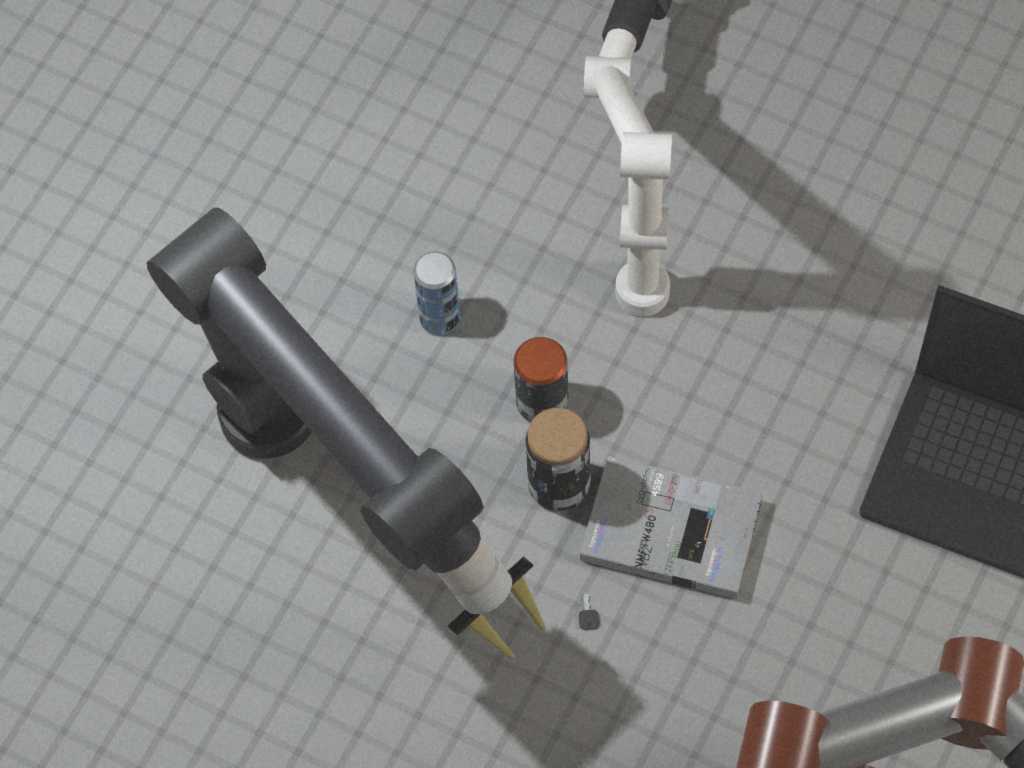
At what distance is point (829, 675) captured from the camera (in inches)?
126.38

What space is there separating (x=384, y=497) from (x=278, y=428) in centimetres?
39.9

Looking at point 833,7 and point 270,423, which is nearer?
point 270,423

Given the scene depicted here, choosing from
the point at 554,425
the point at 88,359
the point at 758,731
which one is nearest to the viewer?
the point at 758,731

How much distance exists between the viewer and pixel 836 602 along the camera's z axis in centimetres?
325.1

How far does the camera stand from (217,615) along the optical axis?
128.64 inches

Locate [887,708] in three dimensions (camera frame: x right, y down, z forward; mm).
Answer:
(402, 348, 2863)

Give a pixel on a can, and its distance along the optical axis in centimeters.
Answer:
(437, 293), 332.1 centimeters

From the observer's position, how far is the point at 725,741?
125.10 inches

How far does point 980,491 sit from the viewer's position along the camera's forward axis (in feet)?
10.814

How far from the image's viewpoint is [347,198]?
3.520 m

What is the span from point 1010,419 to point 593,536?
0.545 metres

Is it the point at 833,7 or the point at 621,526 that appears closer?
the point at 621,526

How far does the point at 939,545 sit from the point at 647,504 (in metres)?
0.361

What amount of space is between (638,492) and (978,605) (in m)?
0.435

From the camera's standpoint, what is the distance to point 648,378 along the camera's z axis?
3391 mm

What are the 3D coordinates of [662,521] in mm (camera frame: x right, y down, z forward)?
(185, 169, 3279)

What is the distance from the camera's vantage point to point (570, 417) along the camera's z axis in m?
3.207
